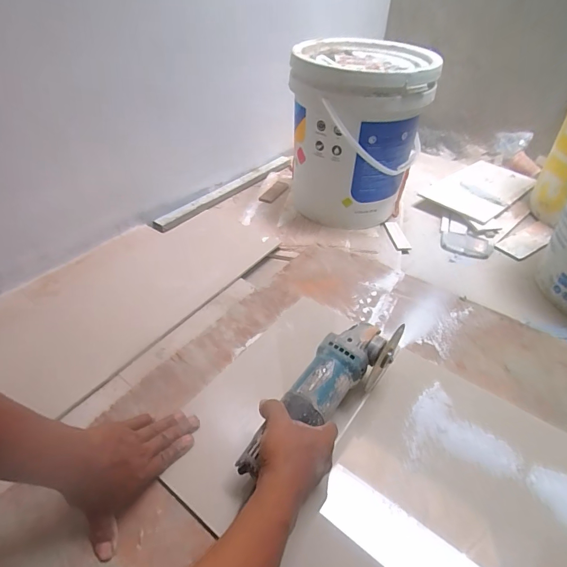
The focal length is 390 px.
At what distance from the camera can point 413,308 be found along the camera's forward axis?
681 millimetres

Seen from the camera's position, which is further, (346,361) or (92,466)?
(346,361)

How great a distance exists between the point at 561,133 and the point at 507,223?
8.63 inches

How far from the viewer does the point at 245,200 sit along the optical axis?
3.381 feet

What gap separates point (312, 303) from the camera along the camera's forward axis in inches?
27.21

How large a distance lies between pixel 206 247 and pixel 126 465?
0.509 meters

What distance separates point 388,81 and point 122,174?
1.804ft

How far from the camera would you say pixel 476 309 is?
2.195 feet

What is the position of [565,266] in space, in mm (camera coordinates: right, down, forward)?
(509, -30, 706)

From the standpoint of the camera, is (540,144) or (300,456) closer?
(300,456)

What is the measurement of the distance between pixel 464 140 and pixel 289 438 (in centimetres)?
127.6

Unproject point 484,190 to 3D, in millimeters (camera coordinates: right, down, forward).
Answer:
(526, -243, 1021)

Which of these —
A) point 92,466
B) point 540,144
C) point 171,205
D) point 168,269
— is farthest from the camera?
point 540,144

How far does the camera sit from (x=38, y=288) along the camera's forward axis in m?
0.752

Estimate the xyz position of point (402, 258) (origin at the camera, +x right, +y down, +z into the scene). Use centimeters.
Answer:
(26.1, -5.5, 85.8)

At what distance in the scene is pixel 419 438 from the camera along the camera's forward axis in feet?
1.645

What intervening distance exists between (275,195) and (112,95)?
0.447 metres

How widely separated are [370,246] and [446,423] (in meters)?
0.431

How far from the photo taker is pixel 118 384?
0.593 m

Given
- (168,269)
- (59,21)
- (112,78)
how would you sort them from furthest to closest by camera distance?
(168,269)
(112,78)
(59,21)

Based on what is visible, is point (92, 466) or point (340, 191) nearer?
point (92, 466)

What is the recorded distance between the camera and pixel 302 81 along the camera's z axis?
2.461 feet

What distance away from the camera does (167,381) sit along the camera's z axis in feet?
1.914
